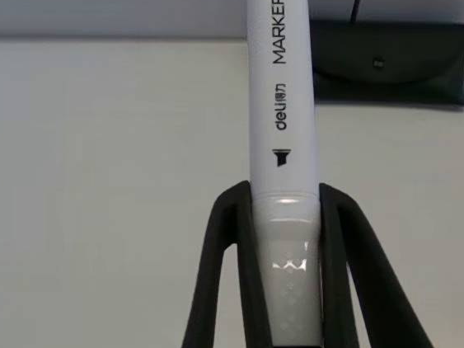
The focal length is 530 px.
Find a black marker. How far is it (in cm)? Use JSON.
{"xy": [278, 78], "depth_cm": 12.1}
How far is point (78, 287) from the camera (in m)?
0.376
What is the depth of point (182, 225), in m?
0.402
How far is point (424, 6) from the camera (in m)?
0.465
